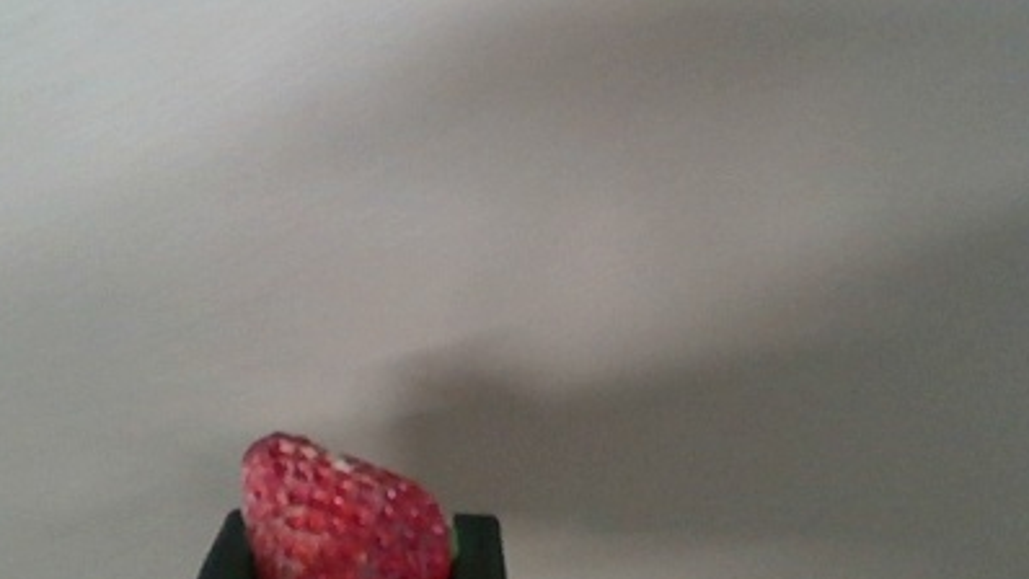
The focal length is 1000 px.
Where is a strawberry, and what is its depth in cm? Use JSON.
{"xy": [350, 538], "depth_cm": 13.1}
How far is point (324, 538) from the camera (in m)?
0.131
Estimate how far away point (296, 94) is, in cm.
17.6
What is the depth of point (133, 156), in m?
0.184
